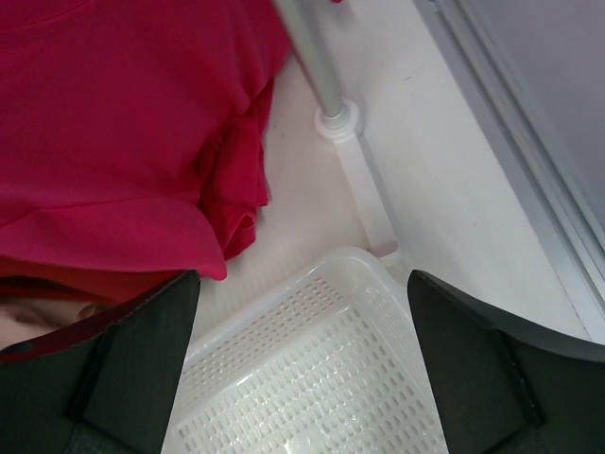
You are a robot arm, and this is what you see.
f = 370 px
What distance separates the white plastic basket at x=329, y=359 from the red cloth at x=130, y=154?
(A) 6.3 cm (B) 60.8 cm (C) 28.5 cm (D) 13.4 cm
C
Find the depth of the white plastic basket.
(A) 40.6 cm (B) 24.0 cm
A
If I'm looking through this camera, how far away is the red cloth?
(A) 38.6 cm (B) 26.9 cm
B
